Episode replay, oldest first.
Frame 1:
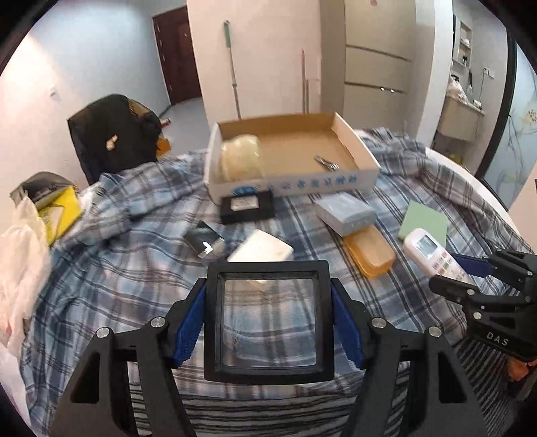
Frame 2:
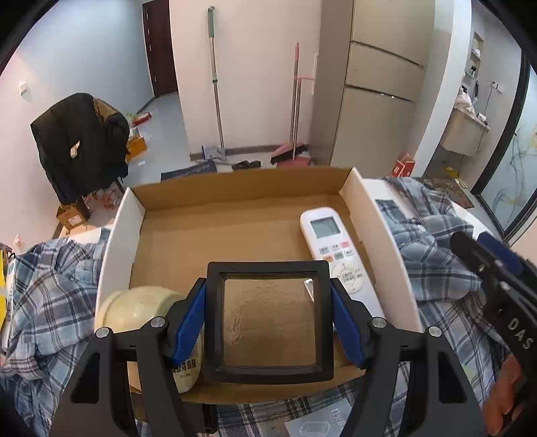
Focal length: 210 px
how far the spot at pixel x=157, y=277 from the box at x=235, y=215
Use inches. Close to 3.9in.
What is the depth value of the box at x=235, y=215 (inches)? Its depth is about 8.1in.
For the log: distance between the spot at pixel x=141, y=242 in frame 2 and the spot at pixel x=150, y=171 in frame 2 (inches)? Somewhere around 63.5in.
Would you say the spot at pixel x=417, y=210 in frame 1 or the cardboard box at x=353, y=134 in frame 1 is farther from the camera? The cardboard box at x=353, y=134 in frame 1 sits farther back.
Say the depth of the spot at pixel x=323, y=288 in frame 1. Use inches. The camera is 4.0in from the spot at pixel x=323, y=288 in frame 1.
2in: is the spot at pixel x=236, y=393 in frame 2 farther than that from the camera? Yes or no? yes
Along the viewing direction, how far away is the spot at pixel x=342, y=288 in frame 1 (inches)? Roughly 3.9in from the viewpoint.
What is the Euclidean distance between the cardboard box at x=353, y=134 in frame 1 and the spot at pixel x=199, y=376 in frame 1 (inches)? ~15.5in
